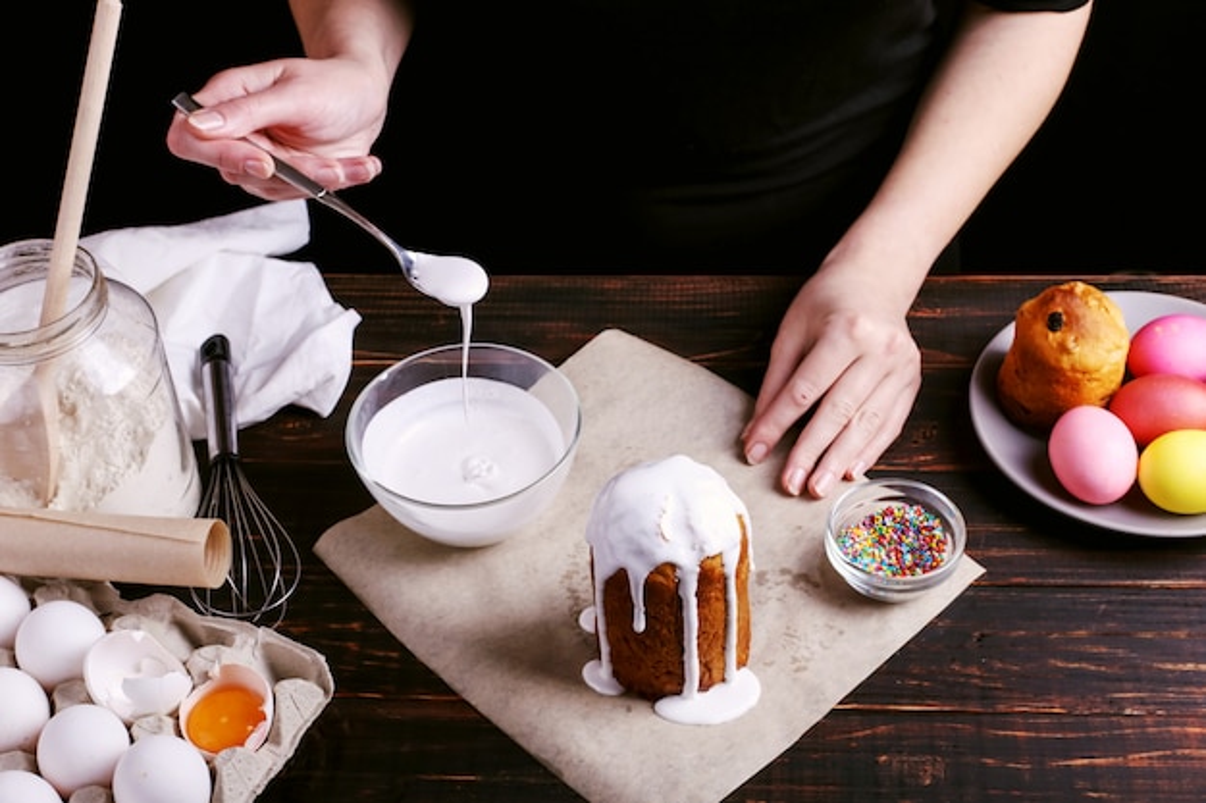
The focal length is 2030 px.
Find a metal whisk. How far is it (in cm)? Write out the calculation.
Position in the image: (241, 509)
Endpoints: (207, 339), (264, 624)
Apparent size = sqrt((264 - 207)^2 + (624 - 339)^2) = 291 px
Actual size ≈ 16.6 cm
Depth = focal length * actual size / apparent size = 2030 * 16.6 / 291 = 115.8 cm
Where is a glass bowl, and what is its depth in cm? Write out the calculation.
Position in the image: (465, 440)
Endpoints: (351, 457), (580, 424)
Apparent size = sqrt((580 - 351)^2 + (457 - 424)^2) = 231 px
Actual size ≈ 13.3 cm
Depth = focal length * actual size / apparent size = 2030 * 13.3 / 231 = 116.9 cm
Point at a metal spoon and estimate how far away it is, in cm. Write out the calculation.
Position in the image: (415, 262)
Endpoints: (176, 97), (480, 297)
Apparent size = sqrt((480 - 176)^2 + (297 - 97)^2) = 364 px
Actual size ≈ 21.2 cm
Depth = focal length * actual size / apparent size = 2030 * 21.2 / 364 = 118.2 cm
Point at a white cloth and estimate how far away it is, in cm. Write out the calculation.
Position in the image: (239, 307)
Endpoints: (112, 230), (343, 388)
Apparent size = sqrt((343 - 112)^2 + (388 - 230)^2) = 280 px
Actual size ≈ 17.6 cm
Depth = focal length * actual size / apparent size = 2030 * 17.6 / 280 = 127.6 cm
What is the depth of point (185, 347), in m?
1.252
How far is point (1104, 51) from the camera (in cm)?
169.3
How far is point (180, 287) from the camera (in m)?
1.277
